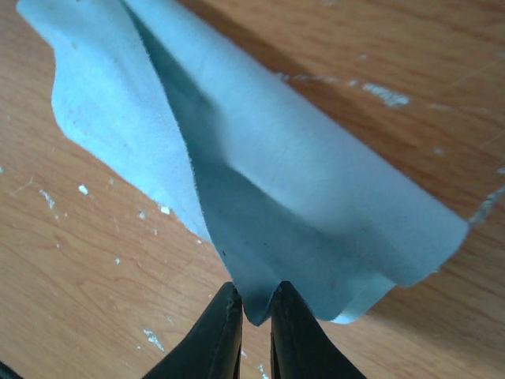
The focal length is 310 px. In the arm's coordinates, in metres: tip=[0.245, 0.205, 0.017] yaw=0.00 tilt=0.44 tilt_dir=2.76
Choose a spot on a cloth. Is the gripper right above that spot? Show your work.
Cloth: at (295, 203)
Where the gripper would land: (257, 293)
Offset right in the picture ≈ 0.011 m
Offset up in the picture ≈ 0.032 m
Picture right, in the arm's axes = (cos(yaw), sin(yaw)) = (cos(0.00), sin(0.00)) = (1.000, 0.000)
Picture up, in the arm's axes = (-sin(yaw), cos(yaw)) = (0.000, 1.000)
Move = offset right × picture right + offset up × picture up = 0.011 × (1.000, 0.000) + 0.032 × (0.000, 1.000) = (0.011, 0.032) m
Goal = tip + move = (0.245, 0.205) + (0.011, 0.032) = (0.256, 0.237) m
Length of the move = √(0.011² + 0.032²) = 0.034 m
Lined up (within 0.02 m)? 0.034 ≥ 0.02, so no
